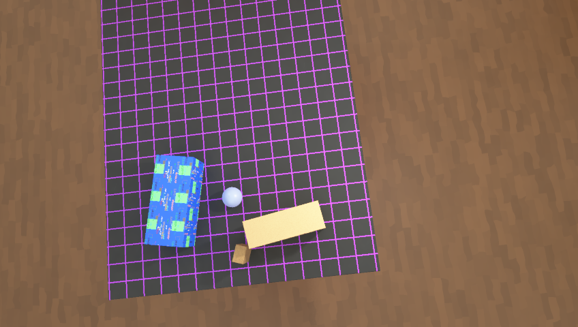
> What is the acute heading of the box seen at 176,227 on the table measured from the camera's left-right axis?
86 deg
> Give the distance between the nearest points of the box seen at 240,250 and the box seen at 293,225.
0.4 inches
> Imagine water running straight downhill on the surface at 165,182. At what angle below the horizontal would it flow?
0 deg
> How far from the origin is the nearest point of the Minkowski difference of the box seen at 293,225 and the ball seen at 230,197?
2.3 inches
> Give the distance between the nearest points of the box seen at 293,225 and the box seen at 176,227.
6.0 inches
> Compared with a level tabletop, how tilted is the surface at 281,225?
0 deg
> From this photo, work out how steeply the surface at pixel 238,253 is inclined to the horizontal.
0 deg
